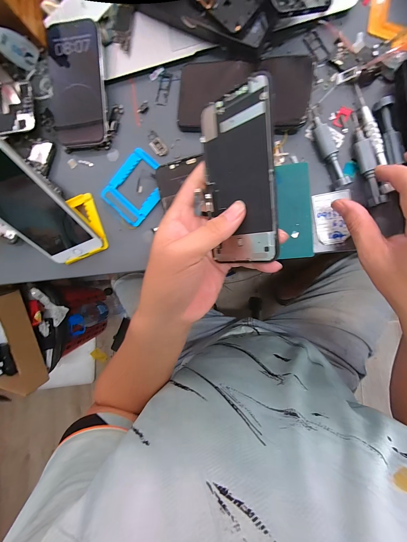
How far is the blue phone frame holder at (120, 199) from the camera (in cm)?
30.5
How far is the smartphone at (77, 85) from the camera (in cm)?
29.9
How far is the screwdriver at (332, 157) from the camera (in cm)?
26.1
